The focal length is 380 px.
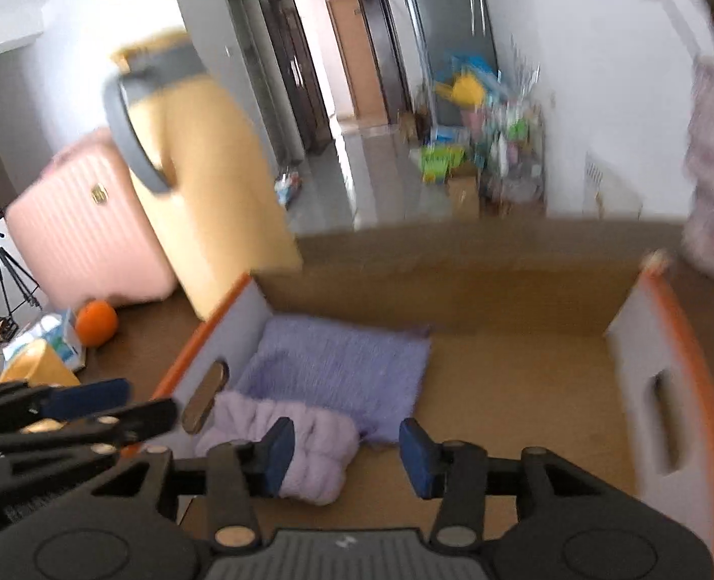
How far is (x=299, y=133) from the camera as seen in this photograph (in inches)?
146.03

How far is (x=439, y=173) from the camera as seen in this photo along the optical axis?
2.428 meters

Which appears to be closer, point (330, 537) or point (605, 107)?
point (330, 537)

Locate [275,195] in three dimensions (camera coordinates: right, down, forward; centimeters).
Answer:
(-8.5, -10.0, 38.2)

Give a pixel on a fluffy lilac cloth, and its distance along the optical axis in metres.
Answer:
(307, 453), 0.196 metres

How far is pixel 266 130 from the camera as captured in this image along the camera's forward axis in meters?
3.213

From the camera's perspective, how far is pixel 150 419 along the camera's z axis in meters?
0.132

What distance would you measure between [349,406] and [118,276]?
38.5 cm

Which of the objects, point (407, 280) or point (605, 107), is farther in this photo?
point (605, 107)

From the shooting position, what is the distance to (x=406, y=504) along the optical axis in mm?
195

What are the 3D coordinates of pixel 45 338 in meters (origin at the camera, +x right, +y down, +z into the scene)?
(-0.400, 0.048, 0.360)

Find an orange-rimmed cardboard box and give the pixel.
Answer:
[671,327]

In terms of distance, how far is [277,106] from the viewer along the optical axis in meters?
3.484

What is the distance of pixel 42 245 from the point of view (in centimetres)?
40.6

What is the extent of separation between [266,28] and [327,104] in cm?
142.3

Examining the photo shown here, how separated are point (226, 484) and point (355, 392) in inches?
6.90

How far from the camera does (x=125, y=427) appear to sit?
0.385 ft

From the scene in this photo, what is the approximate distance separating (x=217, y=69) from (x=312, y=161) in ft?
5.131

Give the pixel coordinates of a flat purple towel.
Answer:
(342, 362)

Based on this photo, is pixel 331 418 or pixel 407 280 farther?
pixel 407 280
